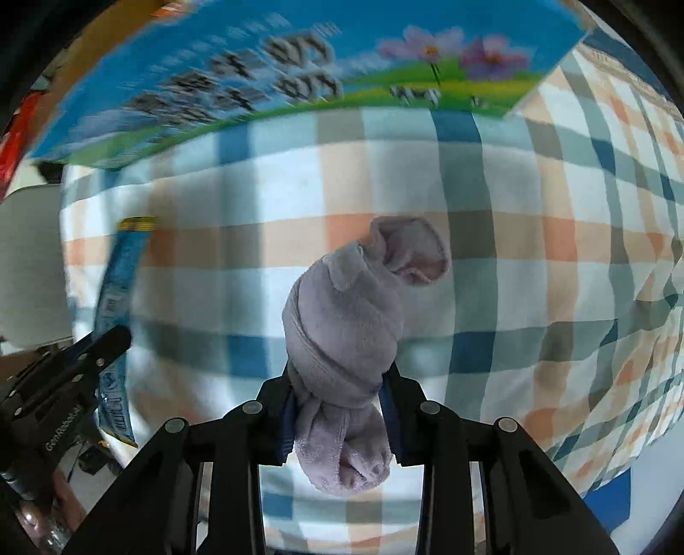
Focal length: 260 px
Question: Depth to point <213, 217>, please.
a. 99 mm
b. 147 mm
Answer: b

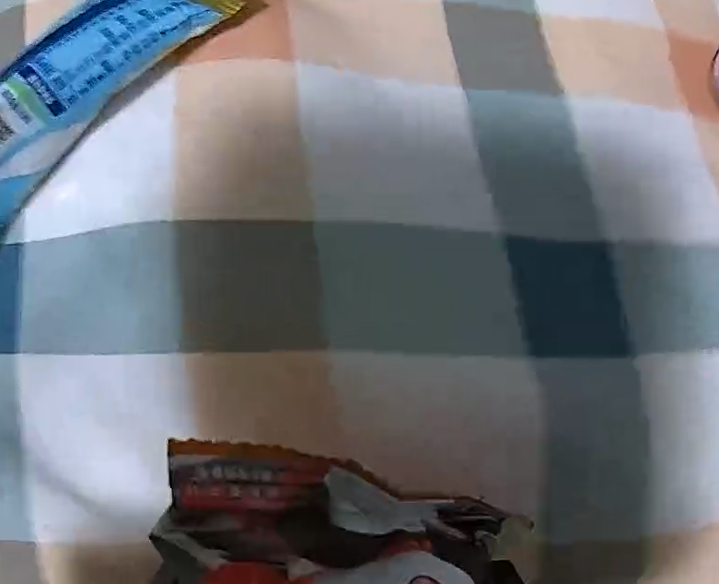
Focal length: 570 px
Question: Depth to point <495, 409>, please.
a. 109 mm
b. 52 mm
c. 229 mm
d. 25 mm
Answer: a

